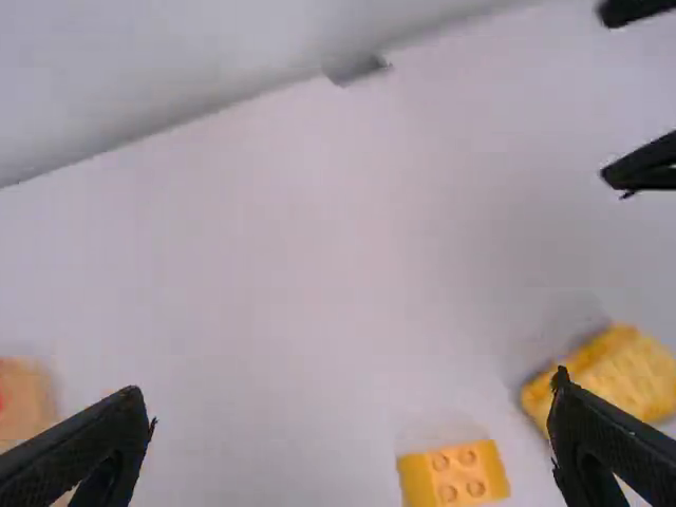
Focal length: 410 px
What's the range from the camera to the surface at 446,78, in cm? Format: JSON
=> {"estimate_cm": 43.9}
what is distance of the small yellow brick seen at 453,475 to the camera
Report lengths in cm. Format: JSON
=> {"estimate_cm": 23.7}
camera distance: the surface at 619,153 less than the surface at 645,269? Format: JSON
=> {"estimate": false}
